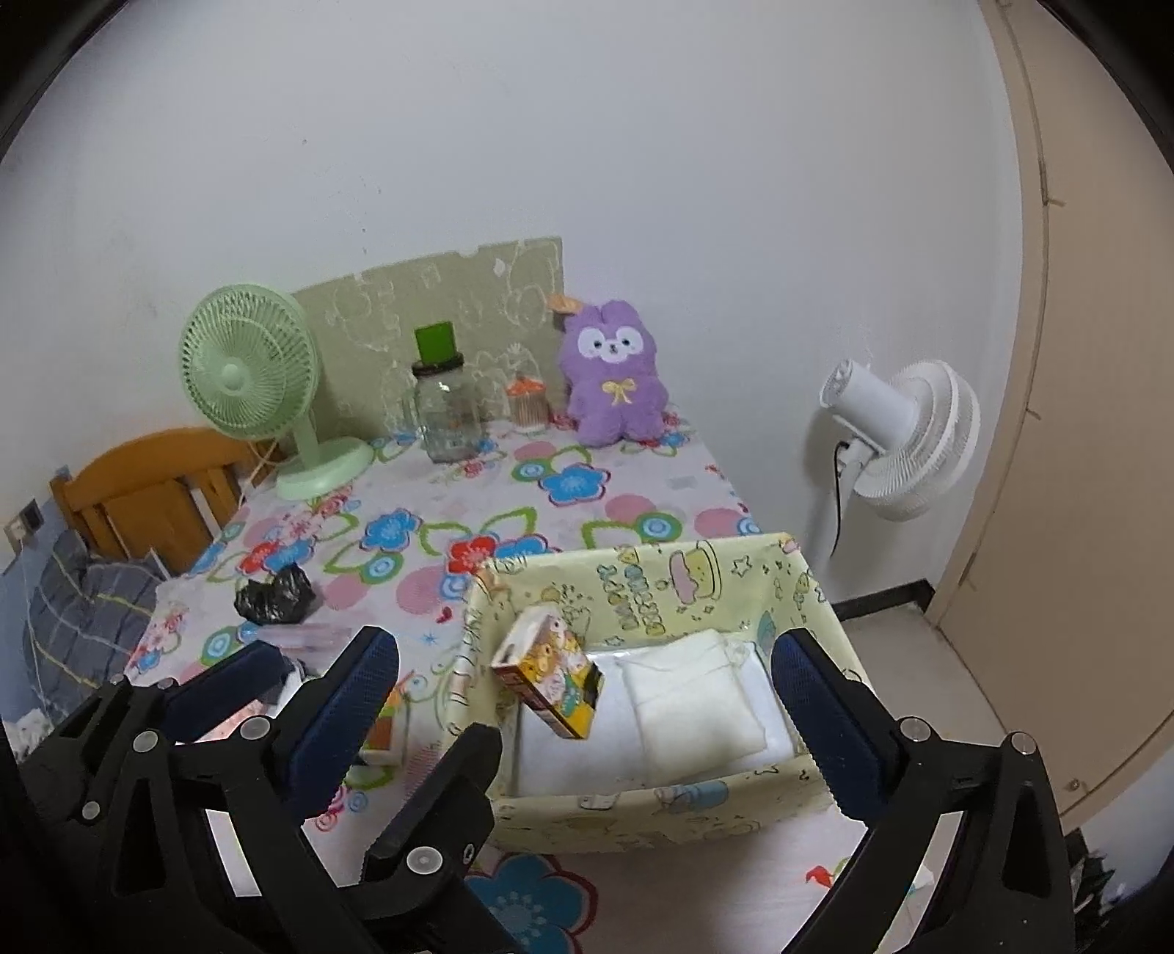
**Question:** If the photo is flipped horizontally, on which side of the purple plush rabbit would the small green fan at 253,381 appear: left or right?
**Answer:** right

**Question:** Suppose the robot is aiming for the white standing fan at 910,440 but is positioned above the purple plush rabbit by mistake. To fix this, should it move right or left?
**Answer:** right

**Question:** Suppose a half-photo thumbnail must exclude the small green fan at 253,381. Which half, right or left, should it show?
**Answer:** right

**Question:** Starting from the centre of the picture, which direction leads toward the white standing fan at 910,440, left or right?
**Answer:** right

